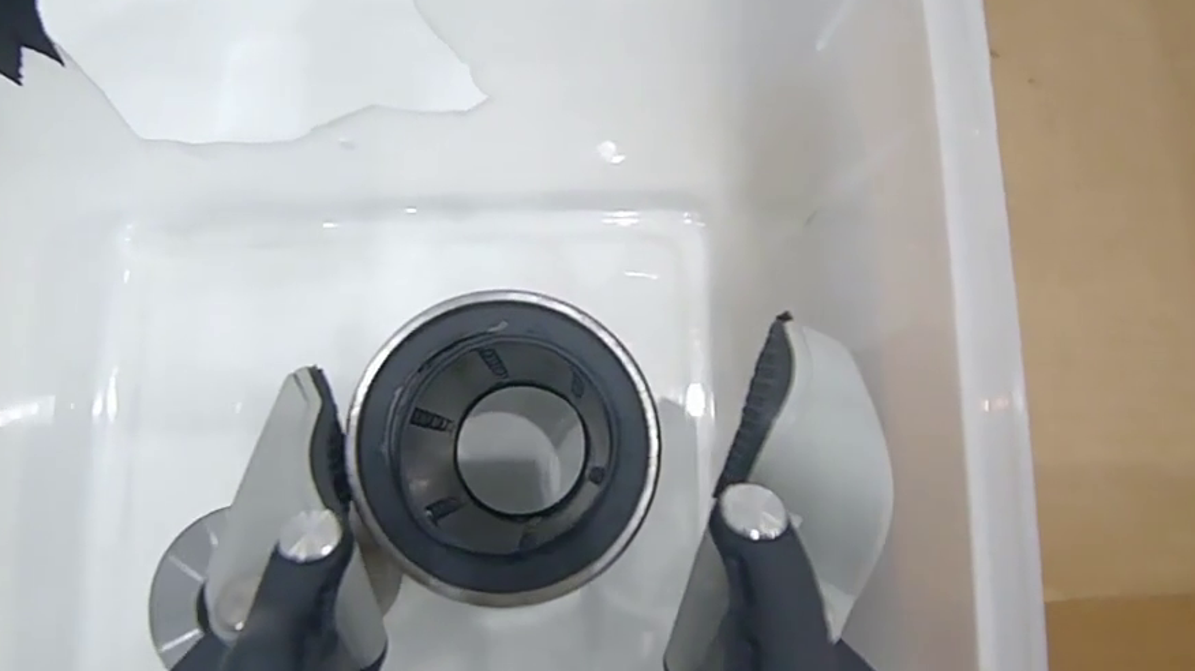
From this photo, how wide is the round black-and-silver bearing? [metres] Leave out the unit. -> 0.049
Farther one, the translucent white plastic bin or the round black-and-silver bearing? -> round black-and-silver bearing
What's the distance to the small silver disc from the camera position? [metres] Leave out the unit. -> 0.124
